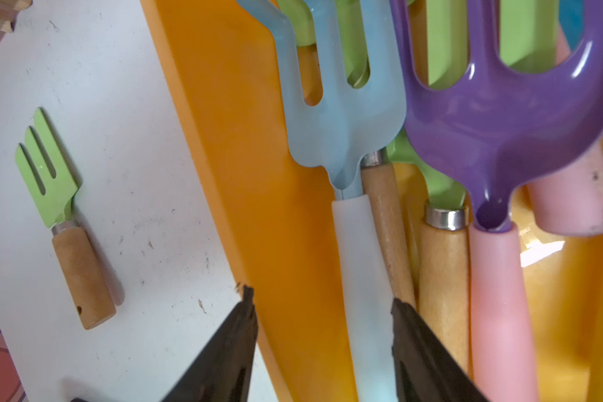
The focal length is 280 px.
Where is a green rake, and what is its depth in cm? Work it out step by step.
Location: (48, 183)
Opposite edges: (28, 128), (106, 320)
Size in the image = √((106 − 28)² + (320 − 128)²) = 207 px
Actual size ≈ 18.8 cm
Depth = focal length × actual size ÷ size in the image = 280 × 18.8 ÷ 207 = 25.4 cm
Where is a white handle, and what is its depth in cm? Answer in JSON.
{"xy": [370, 273], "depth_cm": 11.3}
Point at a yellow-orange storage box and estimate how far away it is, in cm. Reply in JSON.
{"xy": [222, 86], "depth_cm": 11.7}
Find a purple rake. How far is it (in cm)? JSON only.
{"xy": [504, 121], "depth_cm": 10.0}
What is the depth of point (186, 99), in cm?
10.3
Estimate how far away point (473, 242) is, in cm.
11.2
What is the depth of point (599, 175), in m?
0.095
